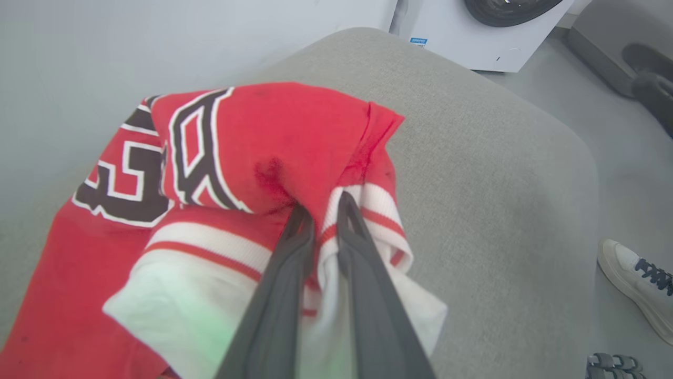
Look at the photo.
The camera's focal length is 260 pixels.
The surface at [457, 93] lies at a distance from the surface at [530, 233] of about 250 mm.
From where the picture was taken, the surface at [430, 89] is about 411 mm away.
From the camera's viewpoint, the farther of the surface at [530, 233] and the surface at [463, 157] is the surface at [463, 157].
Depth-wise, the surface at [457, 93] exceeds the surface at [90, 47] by 105 mm.
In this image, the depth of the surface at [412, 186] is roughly 280 mm.
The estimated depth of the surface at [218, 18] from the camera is 423 mm.
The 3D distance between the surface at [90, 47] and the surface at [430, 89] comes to 486 mm.
